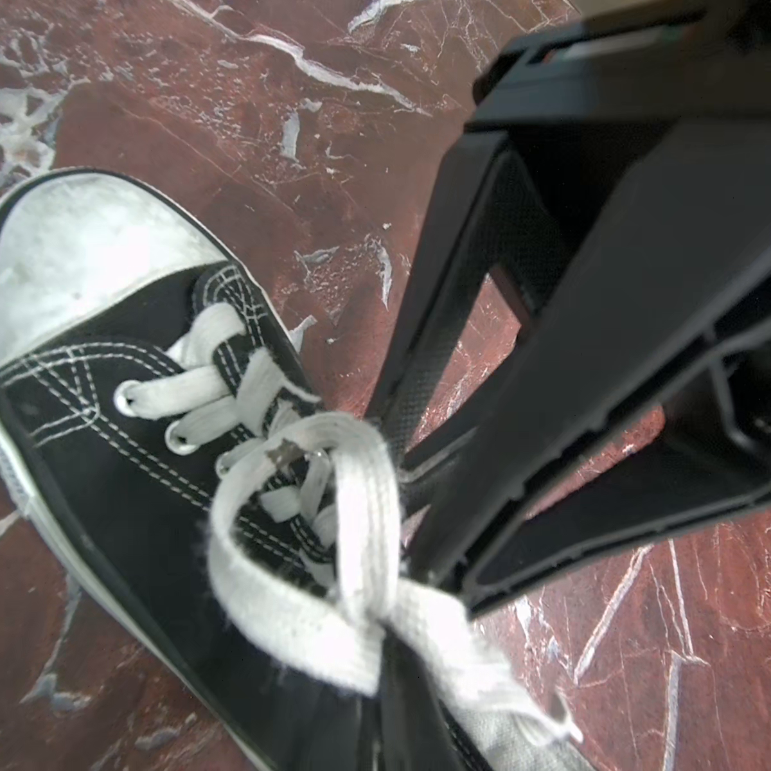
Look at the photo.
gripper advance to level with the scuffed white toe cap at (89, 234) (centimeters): 7
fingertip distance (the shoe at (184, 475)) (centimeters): 7
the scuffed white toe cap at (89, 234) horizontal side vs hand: left
